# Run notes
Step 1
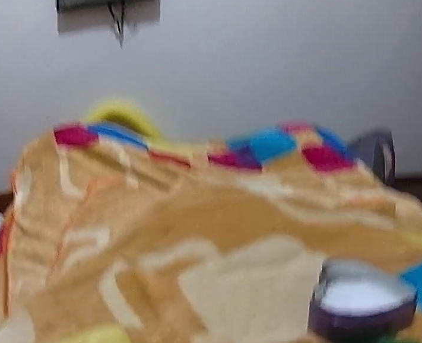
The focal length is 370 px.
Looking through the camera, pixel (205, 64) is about 1.50 meters away.
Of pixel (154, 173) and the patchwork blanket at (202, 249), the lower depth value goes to the patchwork blanket at (202, 249).
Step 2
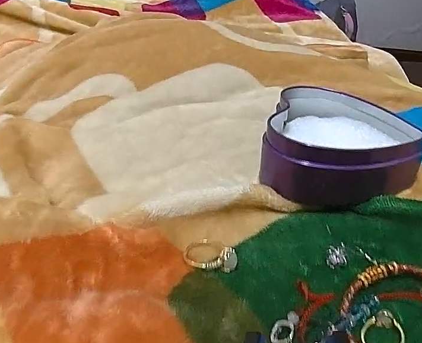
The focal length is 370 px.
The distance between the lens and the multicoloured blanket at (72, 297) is 0.14 meters.
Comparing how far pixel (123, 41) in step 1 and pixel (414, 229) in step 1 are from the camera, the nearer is pixel (414, 229) in step 1.
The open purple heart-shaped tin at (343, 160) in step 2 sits 0.18 meters from the camera.
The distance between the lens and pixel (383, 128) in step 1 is 1.73 meters.
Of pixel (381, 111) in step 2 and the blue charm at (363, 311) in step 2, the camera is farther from pixel (381, 111) in step 2.
